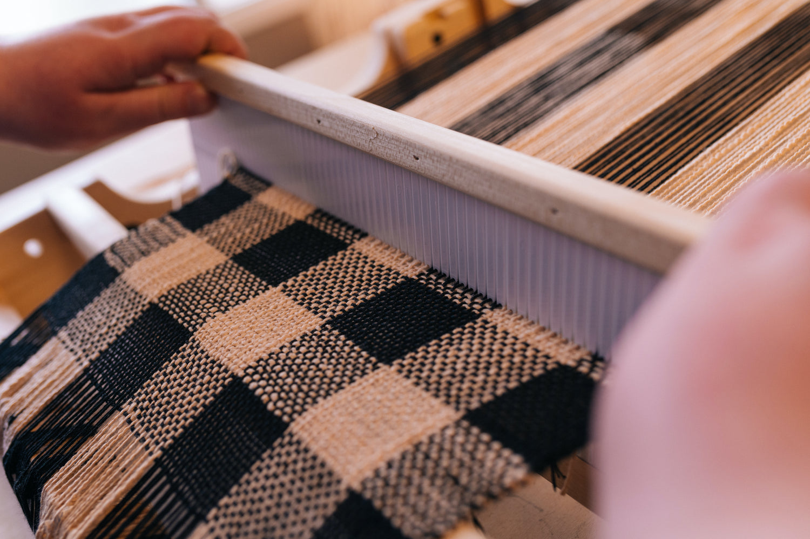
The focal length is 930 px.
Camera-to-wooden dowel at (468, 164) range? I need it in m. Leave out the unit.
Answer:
0.562
